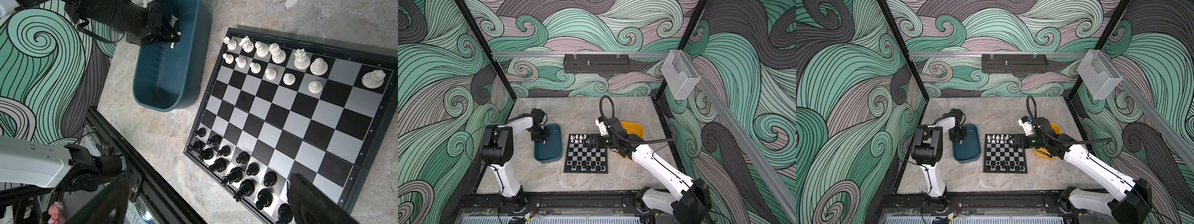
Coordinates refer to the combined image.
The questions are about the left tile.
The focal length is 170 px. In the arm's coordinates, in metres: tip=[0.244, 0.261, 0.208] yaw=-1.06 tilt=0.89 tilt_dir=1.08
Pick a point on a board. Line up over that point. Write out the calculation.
Board: at (284, 122)
Going straight down, the gripper lands at: (276, 152)
Offset right in the picture ≈ 0.016 m
Offset up in the picture ≈ 0.039 m
Picture right, in the arm's axes = (cos(yaw), sin(yaw)) = (cos(-1.06), sin(-1.06)) = (0.489, -0.872)
Picture up, in the arm's axes = (-sin(yaw), cos(yaw)) = (0.872, 0.489)
Move = offset right × picture right + offset up × picture up = 0.016 × (0.489, -0.872) + 0.039 × (0.872, 0.489) = (0.042, 0.005) m
New position = tip + move = (0.244, 0.261) + (0.042, 0.005) = (0.286, 0.266) m
Length of the move = √(0.042² + 0.005²) = 0.042 m
Lined up to begin with (within 0.02 m)? 0.042 ≥ 0.02, so no
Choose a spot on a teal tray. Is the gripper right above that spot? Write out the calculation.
Teal tray: at (167, 85)
Going straight down, the gripper lands at: (276, 152)
Offset right in the picture ≈ -0.249 m
Offset up in the picture ≈ 0.135 m
Picture right, in the arm's axes = (cos(yaw), sin(yaw)) = (cos(-1.06), sin(-1.06)) = (0.489, -0.872)
Picture up, in the arm's axes = (-sin(yaw), cos(yaw)) = (0.872, 0.489)
Move = offset right × picture right + offset up × picture up = -0.249 × (0.489, -0.872) + 0.135 × (0.872, 0.489) = (-0.004, 0.283) m
New position = tip + move = (0.244, 0.261) + (-0.004, 0.283) = (0.240, 0.544) m
Length of the move = √((-0.004)² + 0.283²) = 0.283 m
Lined up (within 0.02 m)? 0.283 ≥ 0.02, so no
